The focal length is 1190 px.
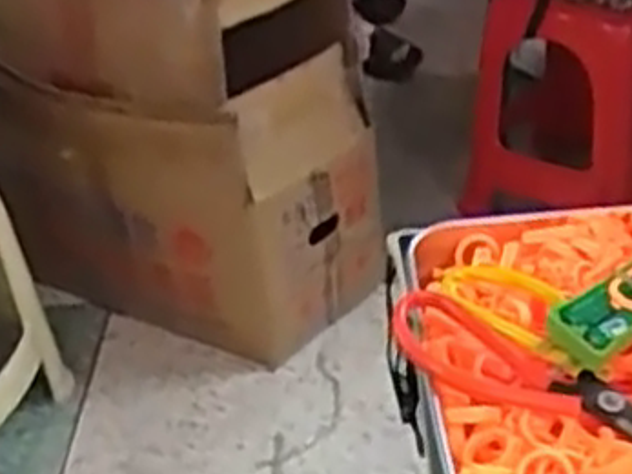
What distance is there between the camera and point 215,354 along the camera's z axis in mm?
1805

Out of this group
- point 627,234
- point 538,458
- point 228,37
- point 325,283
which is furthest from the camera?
point 325,283

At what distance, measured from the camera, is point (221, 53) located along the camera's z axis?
5.360 feet

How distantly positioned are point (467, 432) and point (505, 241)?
14.6cm

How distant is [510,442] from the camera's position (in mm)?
506

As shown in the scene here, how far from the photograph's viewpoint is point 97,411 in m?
1.778

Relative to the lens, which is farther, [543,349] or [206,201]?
[206,201]

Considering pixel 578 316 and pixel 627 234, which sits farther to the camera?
pixel 627 234

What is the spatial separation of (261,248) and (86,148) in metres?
0.293

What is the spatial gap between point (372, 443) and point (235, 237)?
0.351m

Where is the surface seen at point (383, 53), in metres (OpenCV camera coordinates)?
(0.152, -0.416, 2.694)

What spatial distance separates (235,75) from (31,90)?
334 mm

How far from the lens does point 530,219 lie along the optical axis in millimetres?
632

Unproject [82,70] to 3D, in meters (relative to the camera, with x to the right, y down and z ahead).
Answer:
(-0.328, -0.236, 1.716)

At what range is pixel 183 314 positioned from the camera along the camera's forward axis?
72.02 inches

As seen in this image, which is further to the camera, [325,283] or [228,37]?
[325,283]

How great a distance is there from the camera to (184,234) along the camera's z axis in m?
1.756

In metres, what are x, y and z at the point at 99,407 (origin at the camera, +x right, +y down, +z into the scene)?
(-0.314, 0.248, 1.785)

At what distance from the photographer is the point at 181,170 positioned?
171.8cm

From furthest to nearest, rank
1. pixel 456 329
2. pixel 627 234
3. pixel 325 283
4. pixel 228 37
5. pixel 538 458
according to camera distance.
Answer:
pixel 325 283, pixel 228 37, pixel 627 234, pixel 456 329, pixel 538 458

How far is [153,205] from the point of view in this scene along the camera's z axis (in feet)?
5.761

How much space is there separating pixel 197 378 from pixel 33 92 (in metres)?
0.483

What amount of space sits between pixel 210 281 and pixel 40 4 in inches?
18.29
